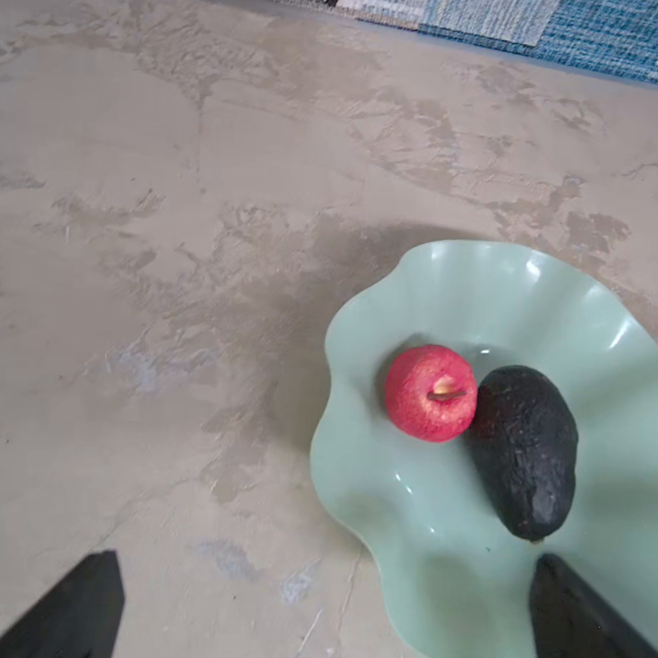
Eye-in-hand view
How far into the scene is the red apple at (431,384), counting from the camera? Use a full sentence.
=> The camera's distance to the red apple at (431,384) comes out to 10.9 inches.
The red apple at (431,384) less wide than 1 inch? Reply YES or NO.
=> NO
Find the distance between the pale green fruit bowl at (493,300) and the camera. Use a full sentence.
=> The estimated depth of the pale green fruit bowl at (493,300) from the camera is 12.7 inches.
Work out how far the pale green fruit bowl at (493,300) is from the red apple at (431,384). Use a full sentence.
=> The vector from the pale green fruit bowl at (493,300) to the red apple at (431,384) has a length of 3.3 inches.
